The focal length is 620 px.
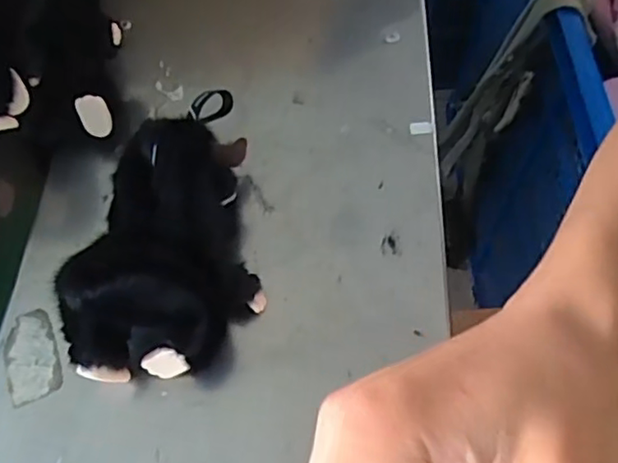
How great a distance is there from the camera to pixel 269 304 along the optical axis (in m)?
0.330

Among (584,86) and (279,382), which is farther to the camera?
(584,86)

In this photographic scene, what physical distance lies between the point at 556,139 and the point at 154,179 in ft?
1.902

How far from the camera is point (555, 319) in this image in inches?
7.85

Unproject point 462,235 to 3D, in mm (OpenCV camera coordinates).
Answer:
(277, 7, 1131)

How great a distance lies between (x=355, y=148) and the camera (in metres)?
0.382

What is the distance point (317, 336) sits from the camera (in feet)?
1.058

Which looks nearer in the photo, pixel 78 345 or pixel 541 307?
pixel 541 307

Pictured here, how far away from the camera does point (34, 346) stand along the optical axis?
0.318 m

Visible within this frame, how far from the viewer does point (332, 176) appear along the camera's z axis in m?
0.371

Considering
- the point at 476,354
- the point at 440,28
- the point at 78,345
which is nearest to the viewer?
the point at 476,354

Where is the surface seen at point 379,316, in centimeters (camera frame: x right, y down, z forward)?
(3.7, 4.5, 32.9)

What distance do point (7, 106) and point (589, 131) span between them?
1.887ft

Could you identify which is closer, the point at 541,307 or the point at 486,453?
the point at 486,453

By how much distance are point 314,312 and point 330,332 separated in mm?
14

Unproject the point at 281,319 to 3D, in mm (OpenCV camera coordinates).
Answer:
(-15, 47, 327)

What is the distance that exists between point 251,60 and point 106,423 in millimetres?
463

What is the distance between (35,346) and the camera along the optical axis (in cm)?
31.8

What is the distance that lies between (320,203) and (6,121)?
183mm

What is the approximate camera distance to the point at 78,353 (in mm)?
283

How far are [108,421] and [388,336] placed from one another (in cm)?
14.7

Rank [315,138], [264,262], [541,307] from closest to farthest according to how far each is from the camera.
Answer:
[541,307] < [264,262] < [315,138]

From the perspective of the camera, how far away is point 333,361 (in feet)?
1.033
